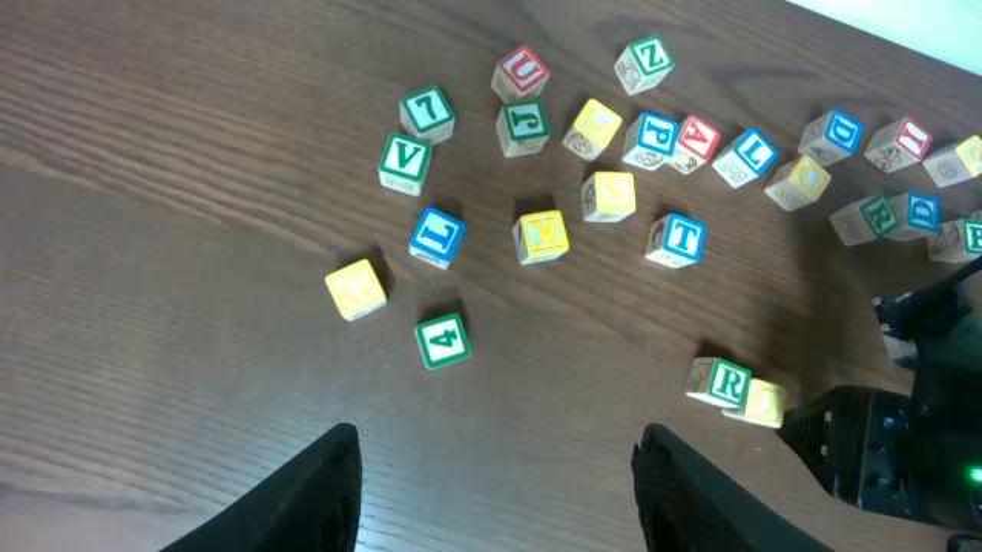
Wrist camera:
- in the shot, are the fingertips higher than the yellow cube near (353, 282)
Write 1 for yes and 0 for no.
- 0.
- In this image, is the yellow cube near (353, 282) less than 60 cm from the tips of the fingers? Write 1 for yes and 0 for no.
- 1
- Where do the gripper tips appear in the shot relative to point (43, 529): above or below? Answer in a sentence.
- In the shot, the gripper tips are above point (43, 529).
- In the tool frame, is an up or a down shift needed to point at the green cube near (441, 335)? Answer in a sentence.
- In the gripper's frame, the vertical direction toward the green cube near (441, 335) is down.
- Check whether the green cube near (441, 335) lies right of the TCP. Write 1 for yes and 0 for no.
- 0
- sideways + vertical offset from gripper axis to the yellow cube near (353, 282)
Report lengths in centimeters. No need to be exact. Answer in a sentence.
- In the gripper's frame, pointing the fingers straight at the yellow cube near (353, 282) calls for a shift of 9 cm to the left and 7 cm down.
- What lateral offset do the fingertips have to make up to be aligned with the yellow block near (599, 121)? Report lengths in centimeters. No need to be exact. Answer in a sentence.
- In the left-right direction, the yellow block near (599, 121) is displaced from the claw by 8 cm to the right.
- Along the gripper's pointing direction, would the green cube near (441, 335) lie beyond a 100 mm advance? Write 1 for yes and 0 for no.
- 1
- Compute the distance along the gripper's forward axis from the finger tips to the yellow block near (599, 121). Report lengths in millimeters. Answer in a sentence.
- To be level with the yellow block near (599, 121), the gripper must still advance 315 mm.
